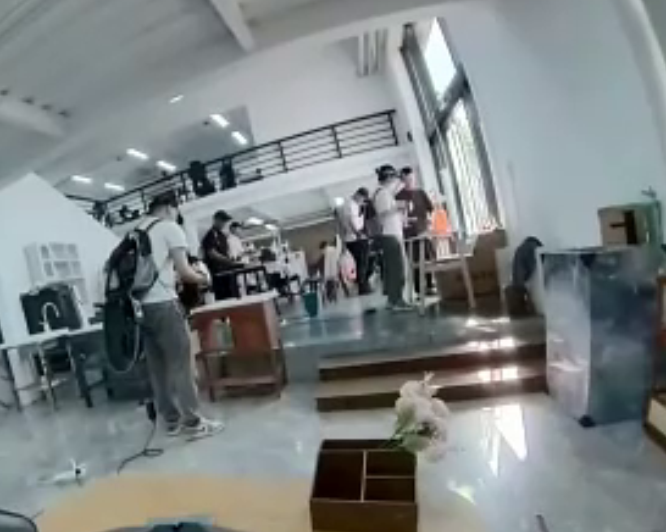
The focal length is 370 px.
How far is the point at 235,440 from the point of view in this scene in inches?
75.35

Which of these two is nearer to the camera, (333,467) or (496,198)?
(333,467)

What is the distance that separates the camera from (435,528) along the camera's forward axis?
0.578 meters

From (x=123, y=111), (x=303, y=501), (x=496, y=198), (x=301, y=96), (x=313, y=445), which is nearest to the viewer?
(x=303, y=501)

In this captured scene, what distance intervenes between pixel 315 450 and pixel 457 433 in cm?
71.7

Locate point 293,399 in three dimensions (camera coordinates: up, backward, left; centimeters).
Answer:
(-93.5, -252.6, 23.8)

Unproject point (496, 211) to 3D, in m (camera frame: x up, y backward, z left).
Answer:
(0.661, -4.585, -1.923)

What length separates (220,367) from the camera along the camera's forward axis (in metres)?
2.793

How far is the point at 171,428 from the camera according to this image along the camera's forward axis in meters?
1.984

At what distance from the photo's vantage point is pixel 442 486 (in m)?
1.365

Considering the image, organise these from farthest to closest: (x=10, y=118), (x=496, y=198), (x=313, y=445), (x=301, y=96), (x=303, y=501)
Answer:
(x=301, y=96), (x=496, y=198), (x=10, y=118), (x=313, y=445), (x=303, y=501)

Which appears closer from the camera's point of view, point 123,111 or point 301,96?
point 123,111

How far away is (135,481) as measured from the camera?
0.730m

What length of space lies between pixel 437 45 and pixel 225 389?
200.87 inches

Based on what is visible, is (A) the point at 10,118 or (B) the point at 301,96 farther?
(B) the point at 301,96

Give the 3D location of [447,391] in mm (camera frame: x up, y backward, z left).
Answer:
(-709, -2212, -710)

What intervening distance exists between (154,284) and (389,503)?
5.779ft

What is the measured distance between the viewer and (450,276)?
3.790 m

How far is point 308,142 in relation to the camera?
5.816m

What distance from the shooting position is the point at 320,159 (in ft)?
19.397

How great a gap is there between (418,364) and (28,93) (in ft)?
11.675

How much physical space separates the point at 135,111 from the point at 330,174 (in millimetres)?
3489

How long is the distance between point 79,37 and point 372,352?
2997mm
